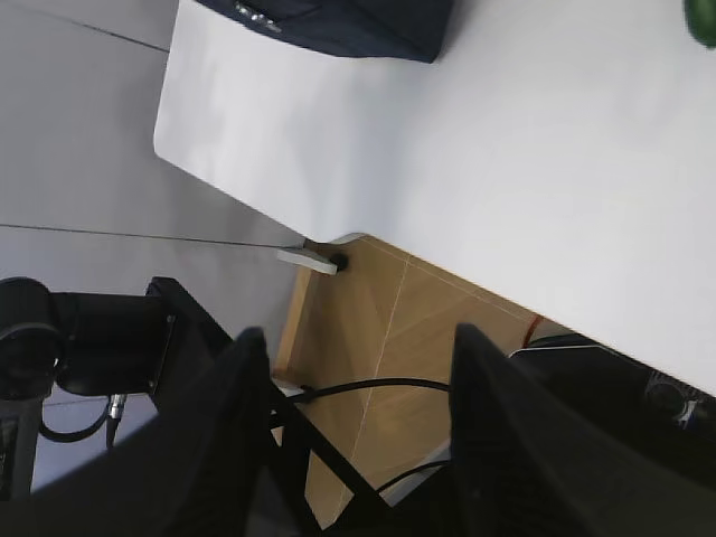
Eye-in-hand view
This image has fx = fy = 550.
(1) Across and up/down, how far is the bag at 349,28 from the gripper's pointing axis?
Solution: right by 2 mm / up by 56 mm
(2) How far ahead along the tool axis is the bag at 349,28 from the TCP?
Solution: 270 mm
